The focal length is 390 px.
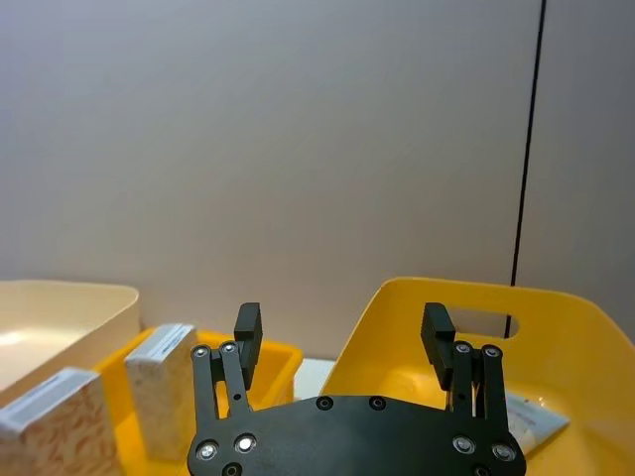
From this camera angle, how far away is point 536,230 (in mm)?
399

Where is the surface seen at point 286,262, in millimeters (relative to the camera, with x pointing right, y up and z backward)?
(-39, -29, -468)

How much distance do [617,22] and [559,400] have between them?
0.354m

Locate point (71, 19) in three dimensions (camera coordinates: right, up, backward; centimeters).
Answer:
(-28.3, 25.0, -44.1)

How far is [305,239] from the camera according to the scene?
455 millimetres

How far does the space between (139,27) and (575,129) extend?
0.466m

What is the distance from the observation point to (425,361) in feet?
1.453

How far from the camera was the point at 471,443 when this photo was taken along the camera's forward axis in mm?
108

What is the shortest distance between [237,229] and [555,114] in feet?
1.164

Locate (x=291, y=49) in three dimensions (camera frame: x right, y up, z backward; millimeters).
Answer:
(-29, 196, -403)

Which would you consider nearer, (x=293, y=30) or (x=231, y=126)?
(x=293, y=30)

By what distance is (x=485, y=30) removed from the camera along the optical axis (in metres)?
0.363

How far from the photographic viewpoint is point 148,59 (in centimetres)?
43.6

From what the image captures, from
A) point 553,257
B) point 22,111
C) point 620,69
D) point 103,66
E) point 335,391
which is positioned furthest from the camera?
point 22,111

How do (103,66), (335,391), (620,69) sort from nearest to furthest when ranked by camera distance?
(335,391) → (620,69) → (103,66)

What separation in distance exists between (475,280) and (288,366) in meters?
0.224

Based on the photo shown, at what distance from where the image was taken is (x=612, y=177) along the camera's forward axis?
370 millimetres

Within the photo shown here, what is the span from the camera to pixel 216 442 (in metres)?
0.111

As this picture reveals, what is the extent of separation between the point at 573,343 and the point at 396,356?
0.179 metres

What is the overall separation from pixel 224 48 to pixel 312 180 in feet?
0.557

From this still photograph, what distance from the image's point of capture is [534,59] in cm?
36.0

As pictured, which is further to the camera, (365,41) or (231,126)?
(231,126)
